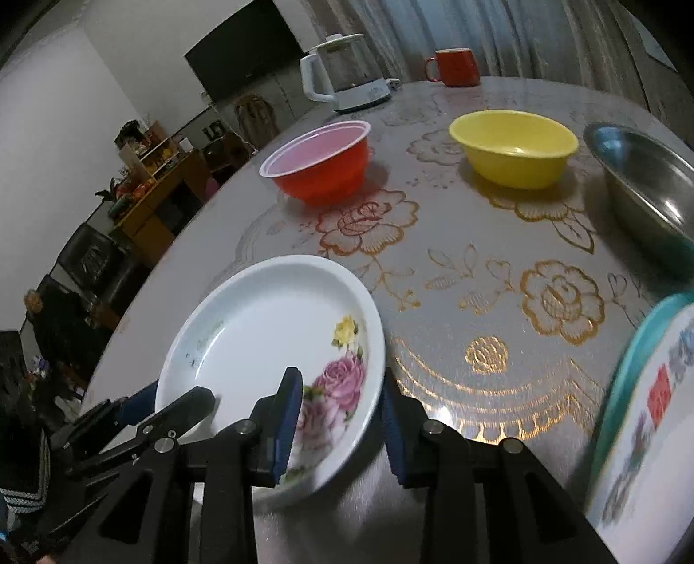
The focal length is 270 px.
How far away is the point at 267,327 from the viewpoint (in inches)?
6.58

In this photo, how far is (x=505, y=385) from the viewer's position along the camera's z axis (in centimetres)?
10.4

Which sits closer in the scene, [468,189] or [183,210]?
[468,189]

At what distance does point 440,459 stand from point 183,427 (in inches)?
5.41

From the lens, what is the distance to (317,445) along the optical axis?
0.109 metres

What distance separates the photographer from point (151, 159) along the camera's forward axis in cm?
223.1

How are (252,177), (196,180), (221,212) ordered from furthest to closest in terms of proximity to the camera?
(196,180), (252,177), (221,212)

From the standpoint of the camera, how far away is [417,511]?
0.267 feet

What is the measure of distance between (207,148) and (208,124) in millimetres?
263

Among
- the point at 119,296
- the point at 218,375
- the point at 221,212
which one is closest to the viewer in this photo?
the point at 218,375

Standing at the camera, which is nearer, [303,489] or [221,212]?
[303,489]

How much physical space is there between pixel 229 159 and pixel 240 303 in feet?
8.347

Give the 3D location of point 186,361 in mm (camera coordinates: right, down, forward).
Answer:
(-112, 54, 161)

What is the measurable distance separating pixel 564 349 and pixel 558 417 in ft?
0.115

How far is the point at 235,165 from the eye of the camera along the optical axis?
2.212 meters

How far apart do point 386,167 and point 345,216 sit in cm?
8.8

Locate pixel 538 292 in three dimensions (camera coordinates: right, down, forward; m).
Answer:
(0.108, 0.004, 0.126)

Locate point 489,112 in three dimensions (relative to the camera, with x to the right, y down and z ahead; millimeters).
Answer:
(142, -172, 207)

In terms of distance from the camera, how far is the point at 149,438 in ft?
0.295

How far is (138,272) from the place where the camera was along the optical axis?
199.5 centimetres

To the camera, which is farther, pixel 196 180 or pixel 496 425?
pixel 196 180

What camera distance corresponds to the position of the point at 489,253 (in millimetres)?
156

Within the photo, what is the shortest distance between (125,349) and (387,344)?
1.043 ft
